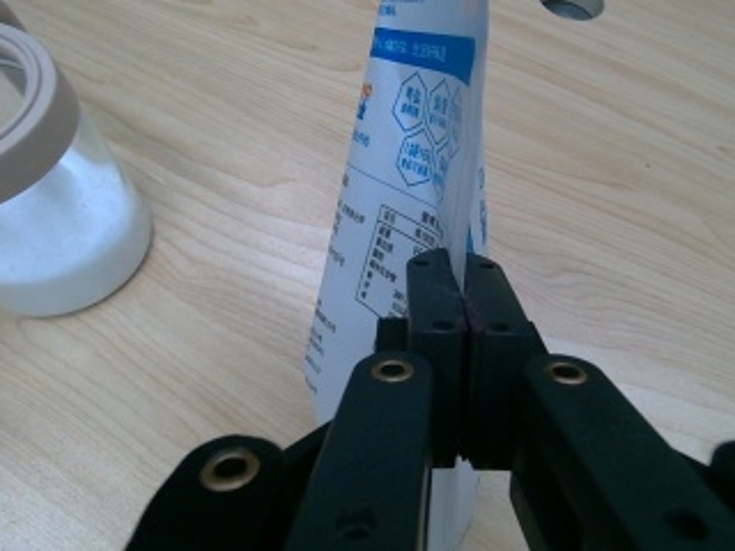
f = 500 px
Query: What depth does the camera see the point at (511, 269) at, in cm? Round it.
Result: About 25 cm
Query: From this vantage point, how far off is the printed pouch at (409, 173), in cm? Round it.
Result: About 13 cm
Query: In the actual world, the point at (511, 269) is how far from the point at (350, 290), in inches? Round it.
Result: About 5 in
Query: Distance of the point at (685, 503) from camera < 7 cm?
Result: Yes
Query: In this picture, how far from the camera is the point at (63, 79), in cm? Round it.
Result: About 19 cm
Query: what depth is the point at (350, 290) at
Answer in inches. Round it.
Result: About 6 in
